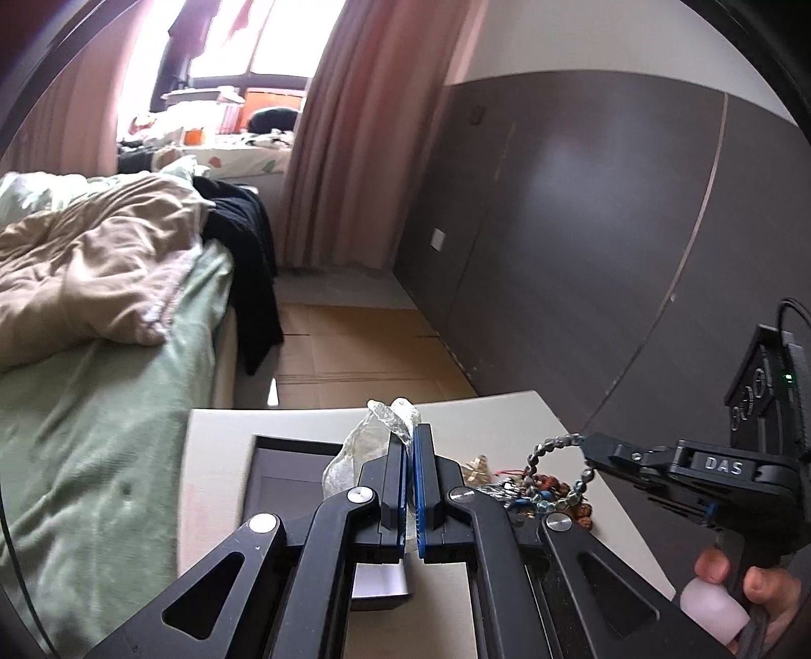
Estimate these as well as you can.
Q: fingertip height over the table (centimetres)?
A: I'd estimate 13.9cm.
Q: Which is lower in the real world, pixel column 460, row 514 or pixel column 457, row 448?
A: It's pixel column 457, row 448.
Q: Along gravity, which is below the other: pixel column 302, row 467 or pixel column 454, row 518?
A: It's pixel column 302, row 467.
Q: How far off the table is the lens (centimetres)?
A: The camera is at 24.1cm.
